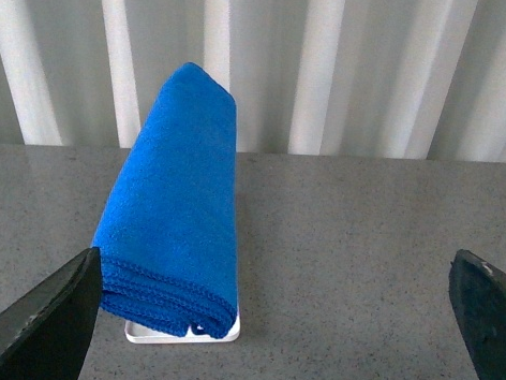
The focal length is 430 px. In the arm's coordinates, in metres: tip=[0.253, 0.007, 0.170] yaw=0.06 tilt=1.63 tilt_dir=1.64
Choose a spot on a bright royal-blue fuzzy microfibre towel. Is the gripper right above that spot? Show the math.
Bright royal-blue fuzzy microfibre towel: at (165, 234)
Going straight down, the gripper lands: below the picture
Gap right in the picture ≈ -0.051 m
Gap up in the picture ≈ 0.150 m
Picture right, in the arm's axes = (cos(yaw), sin(yaw)) = (cos(0.06), sin(0.06)) = (0.998, 0.060)
Picture up, in the arm's axes = (-sin(yaw), cos(yaw)) = (-0.060, 0.998)
Move = gap right · picture right + gap up · picture up = -0.051 · (0.998, 0.060) + 0.150 · (-0.060, 0.998) = (-0.060, 0.147) m
Target = tip + move = (0.253, 0.007) + (-0.060, 0.147) = (0.193, 0.154) m
Distance to move = √((-0.060)² + 0.147²) = 0.159 m
Lined up (within 0.02 m)? 0.159 ≥ 0.02, so no
